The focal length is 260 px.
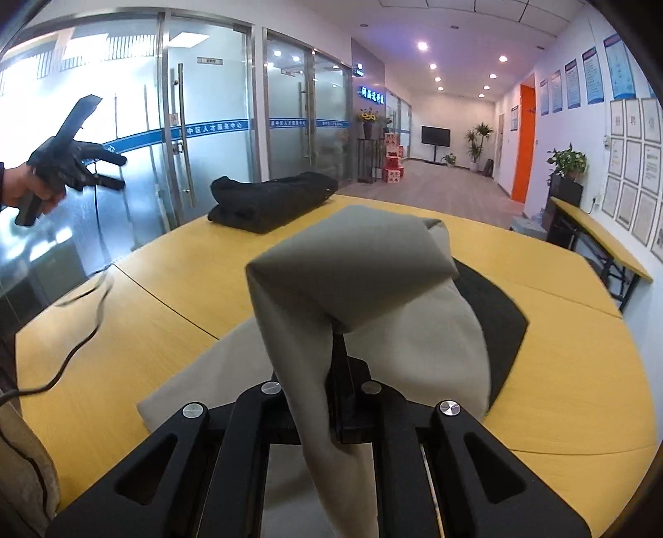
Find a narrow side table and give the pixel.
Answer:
[600, 236]

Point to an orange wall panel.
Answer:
(524, 145)

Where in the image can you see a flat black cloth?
(497, 306)

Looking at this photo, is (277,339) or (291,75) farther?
(291,75)

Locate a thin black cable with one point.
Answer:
[74,352]

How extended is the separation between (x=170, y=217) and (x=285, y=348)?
218.0 cm

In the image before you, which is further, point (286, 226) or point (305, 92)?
point (305, 92)

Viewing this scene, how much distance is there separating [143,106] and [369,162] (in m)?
4.208

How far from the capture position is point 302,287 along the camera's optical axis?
2.78 inches

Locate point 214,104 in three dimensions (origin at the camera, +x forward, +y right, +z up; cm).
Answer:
(170.4, -92.1, 148.9)

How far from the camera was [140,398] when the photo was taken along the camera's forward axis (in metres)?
0.225

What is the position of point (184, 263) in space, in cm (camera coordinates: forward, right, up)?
(51.3, -30.3, 2.8)

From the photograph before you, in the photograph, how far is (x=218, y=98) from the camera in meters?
1.709

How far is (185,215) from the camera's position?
1890mm

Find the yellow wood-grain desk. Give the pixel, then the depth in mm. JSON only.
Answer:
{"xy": [124, 331], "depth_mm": 327}

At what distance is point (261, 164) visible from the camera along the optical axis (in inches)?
94.58

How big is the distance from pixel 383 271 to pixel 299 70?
3.504 m

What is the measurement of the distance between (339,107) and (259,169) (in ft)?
7.201

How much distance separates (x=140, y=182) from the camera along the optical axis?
1458 millimetres

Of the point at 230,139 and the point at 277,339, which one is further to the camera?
the point at 230,139

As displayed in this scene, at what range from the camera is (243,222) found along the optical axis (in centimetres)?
66.4

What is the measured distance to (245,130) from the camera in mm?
2125
